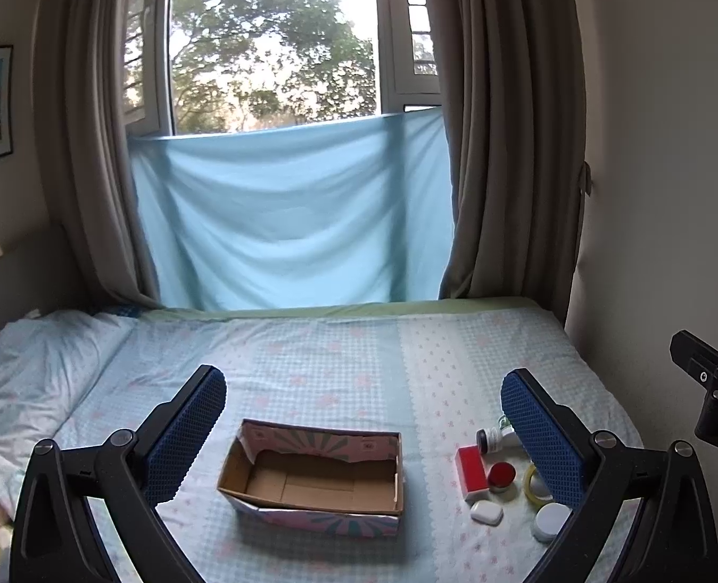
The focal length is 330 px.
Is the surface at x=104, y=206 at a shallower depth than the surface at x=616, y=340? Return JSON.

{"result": false}

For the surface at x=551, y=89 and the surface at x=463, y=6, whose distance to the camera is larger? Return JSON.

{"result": "surface at x=551, y=89"}

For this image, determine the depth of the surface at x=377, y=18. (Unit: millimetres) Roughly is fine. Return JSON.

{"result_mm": 858}

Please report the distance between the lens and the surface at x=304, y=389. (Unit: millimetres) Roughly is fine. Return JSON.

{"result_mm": 804}

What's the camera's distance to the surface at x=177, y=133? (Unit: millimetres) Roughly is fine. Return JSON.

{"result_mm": 1086}

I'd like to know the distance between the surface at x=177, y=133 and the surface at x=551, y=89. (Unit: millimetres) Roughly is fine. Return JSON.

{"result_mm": 1406}

